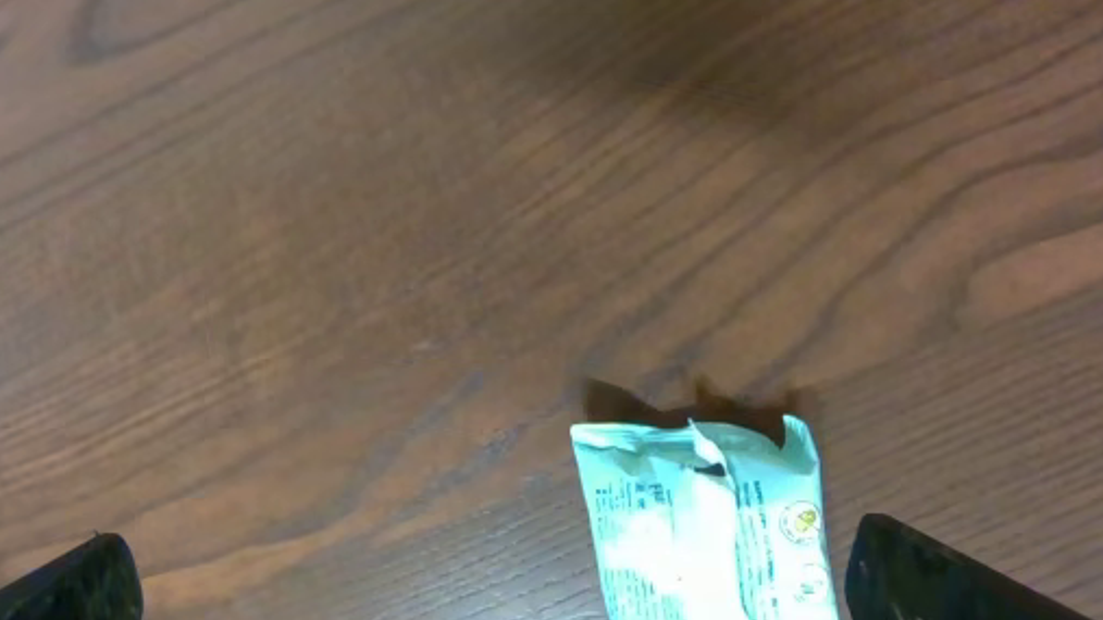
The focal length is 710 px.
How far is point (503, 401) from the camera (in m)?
0.26
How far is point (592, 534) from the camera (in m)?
0.23
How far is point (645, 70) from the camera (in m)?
0.25
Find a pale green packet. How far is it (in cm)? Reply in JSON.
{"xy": [703, 499], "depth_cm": 21.8}
